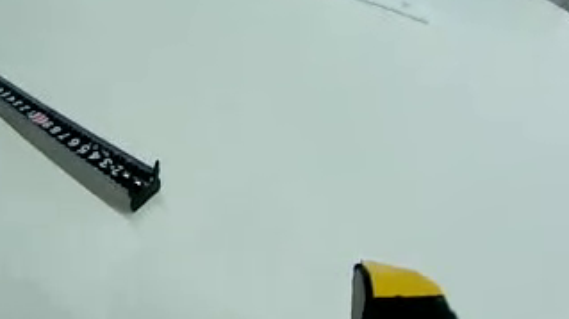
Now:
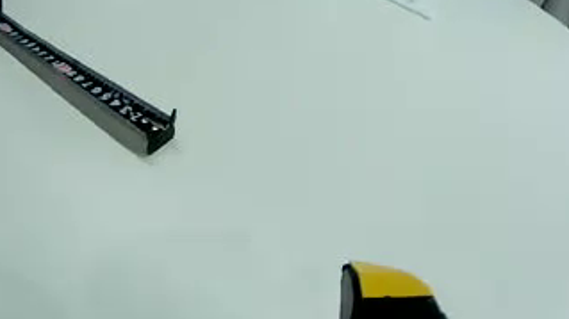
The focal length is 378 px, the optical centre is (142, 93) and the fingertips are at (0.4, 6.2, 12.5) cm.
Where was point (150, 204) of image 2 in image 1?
[137, 266]
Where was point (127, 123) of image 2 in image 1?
[108, 179]
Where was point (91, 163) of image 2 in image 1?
[74, 223]
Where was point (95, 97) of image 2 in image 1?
[73, 150]
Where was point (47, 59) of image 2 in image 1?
[22, 110]
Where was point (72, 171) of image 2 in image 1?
[52, 234]
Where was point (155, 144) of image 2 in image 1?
[138, 200]
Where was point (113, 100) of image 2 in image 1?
[92, 153]
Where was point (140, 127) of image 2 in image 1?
[121, 183]
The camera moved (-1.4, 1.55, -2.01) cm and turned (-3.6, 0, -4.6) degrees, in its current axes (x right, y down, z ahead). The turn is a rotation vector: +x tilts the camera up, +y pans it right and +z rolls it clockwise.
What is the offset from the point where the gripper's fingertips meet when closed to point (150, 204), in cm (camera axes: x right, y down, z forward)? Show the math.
Same point in image 1: (137, 266)
Lens distortion: too large to triangulate
Estimated depth ≈ 21.0 cm
Right of the camera = (x - centre x) × depth / focal length = (150 - 142) × 21.0 / 378 = 0.4 cm
Down from the camera = (y - centre y) × depth / focal length = (204 - 93) × 21.0 / 378 = 6.2 cm
From the fingertips = (right, down, depth) - fingertips = (0.4, 6.2, 21.0) - (0.4, 6.2, 12.5) = (0.0, 0.0, 8.5) cm
Would the fingertips close on that exact spot? no
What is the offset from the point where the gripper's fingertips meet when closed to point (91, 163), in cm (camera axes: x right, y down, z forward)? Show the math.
Same point in image 1: (74, 223)
Lens distortion: too large to triangulate
Estimated depth ≈ 23.3 cm
Right of the camera = (x - centre x) × depth / focal length = (91 - 142) × 23.3 / 378 = -3.1 cm
Down from the camera = (y - centre y) × depth / focal length = (163 - 93) × 23.3 / 378 = 4.3 cm
From the fingertips = (right, down, depth) - fingertips = (-3.1, 4.3, 23.3) - (0.4, 6.2, 12.5) = (-3.5, -1.9, 10.8) cm
Would the fingertips close on that exact spot? no
